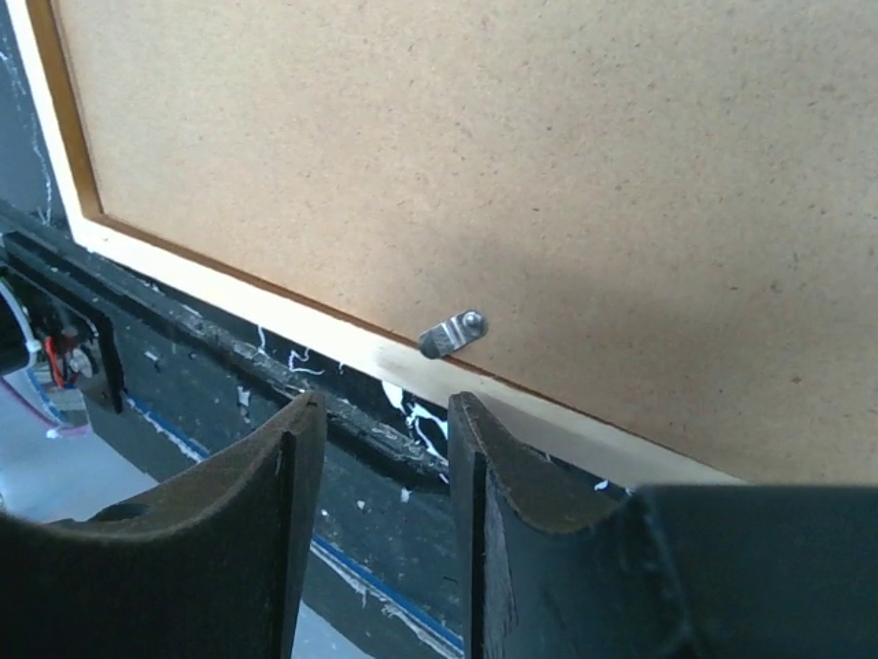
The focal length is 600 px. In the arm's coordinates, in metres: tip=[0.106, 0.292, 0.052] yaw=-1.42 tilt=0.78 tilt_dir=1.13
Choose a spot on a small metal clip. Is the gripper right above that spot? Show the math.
Small metal clip: pixel (463, 328)
Going straight down, the gripper lands at: (426, 376)
Error right in the picture ≈ 0.010 m
Error up in the picture ≈ 0.018 m
Picture right, in the arm's axes = (cos(yaw), sin(yaw)) = (cos(-1.42), sin(-1.42)) = (0.150, -0.989)
Picture up, in the arm's axes = (-sin(yaw), cos(yaw)) = (0.989, 0.150)
Move = error right × picture right + error up × picture up = 0.010 × (0.150, -0.989) + 0.018 × (0.989, 0.150) = (0.019, -0.007) m
New position = tip + move = (0.106, 0.292) + (0.019, -0.007) = (0.125, 0.285) m
Distance to move = √(0.019² + (-0.007)²) = 0.02025 m
Lined up (within 0.02 m)? 0.02025 ≥ 0.02, so no
